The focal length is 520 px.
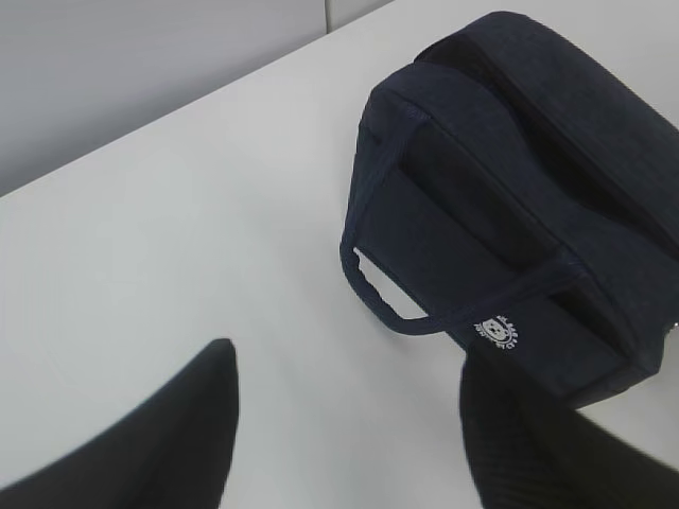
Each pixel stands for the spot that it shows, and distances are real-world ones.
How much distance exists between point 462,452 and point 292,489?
12.4 cm

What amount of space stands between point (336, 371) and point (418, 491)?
10.0cm

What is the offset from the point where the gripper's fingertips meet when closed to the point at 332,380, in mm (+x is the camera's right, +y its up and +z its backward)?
(-8, -79, -282)

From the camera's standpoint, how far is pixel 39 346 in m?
0.423

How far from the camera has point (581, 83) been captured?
0.241 m

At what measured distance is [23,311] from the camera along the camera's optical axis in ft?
1.434

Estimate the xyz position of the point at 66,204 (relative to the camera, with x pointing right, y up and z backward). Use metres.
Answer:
(-0.250, 0.030, -0.482)

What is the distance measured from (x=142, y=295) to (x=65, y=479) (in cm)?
39.4

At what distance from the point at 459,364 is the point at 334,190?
0.614 ft

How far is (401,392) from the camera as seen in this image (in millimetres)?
397

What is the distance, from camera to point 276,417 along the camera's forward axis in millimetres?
392

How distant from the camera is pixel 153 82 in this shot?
51.9cm

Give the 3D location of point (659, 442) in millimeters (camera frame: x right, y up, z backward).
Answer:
(230, -148, -379)

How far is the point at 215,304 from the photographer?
433 mm

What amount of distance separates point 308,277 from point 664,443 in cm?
29.1

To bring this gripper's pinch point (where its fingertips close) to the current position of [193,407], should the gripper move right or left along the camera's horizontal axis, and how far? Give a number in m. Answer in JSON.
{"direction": "left", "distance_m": 0.027}

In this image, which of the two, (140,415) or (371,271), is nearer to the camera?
(140,415)

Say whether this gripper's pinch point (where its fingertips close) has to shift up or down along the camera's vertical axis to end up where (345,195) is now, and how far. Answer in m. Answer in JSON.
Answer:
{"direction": "up", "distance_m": 0.070}

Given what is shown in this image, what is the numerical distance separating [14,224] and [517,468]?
1.660 ft

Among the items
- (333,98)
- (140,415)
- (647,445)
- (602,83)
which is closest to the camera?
(140,415)

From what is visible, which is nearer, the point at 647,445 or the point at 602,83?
the point at 602,83

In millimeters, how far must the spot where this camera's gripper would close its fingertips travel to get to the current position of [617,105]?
193

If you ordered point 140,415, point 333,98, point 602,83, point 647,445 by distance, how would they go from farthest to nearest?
point 333,98, point 647,445, point 602,83, point 140,415

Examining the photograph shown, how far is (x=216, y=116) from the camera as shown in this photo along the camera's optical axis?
522 mm

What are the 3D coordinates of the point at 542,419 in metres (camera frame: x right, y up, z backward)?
(0.032, -0.029, -0.084)

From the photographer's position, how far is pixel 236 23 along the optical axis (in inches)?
20.42
